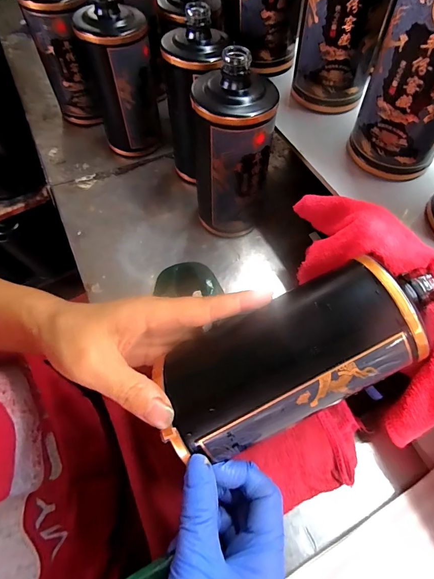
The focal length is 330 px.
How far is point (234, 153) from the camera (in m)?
0.310
